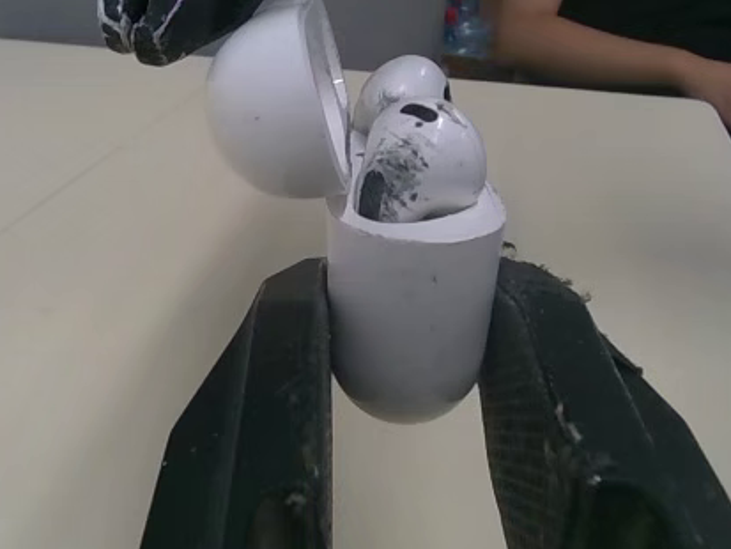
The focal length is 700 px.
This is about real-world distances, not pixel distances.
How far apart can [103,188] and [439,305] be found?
34.9 cm

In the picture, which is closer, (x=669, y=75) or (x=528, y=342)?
(x=528, y=342)

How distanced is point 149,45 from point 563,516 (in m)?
0.066

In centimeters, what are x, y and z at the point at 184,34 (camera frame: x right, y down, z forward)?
(-2.1, -2.8, 8.0)

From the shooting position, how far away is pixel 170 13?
0.076 metres

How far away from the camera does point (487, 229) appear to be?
7.3 centimetres

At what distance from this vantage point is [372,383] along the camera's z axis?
8.4 cm

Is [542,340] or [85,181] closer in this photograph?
[542,340]

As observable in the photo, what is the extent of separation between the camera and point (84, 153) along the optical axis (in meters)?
0.422

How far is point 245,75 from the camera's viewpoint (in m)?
0.070

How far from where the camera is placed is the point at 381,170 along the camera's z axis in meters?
0.075

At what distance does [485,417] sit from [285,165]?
3.9 cm

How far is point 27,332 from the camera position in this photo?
0.280 m

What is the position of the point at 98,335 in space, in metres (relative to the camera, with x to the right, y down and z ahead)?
(-0.108, 0.024, 0.279)

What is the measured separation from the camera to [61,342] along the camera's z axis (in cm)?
27.5

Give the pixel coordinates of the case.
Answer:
[413, 314]

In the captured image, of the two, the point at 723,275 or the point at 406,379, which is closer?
the point at 406,379

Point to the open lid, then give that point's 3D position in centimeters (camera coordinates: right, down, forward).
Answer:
[277, 100], at (-0.9, -1.8, 7.0)

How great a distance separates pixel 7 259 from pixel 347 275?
0.977ft
